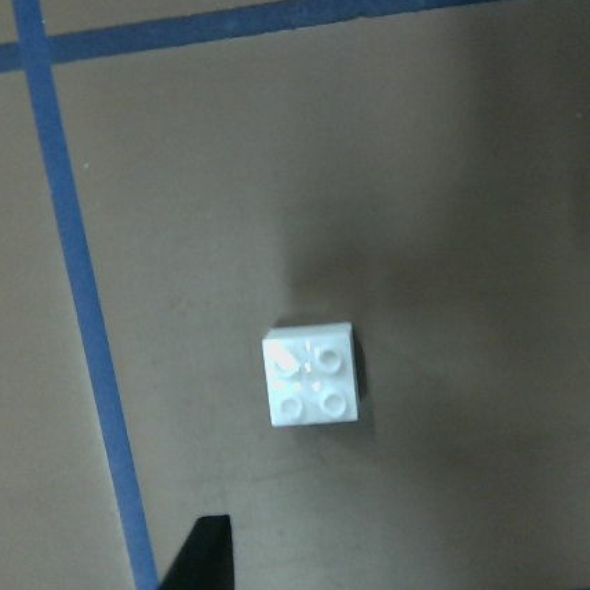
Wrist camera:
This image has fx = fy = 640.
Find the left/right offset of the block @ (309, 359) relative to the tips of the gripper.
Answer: left: 38mm
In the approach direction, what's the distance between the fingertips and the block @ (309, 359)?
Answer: 68mm
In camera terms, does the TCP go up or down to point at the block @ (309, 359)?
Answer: up
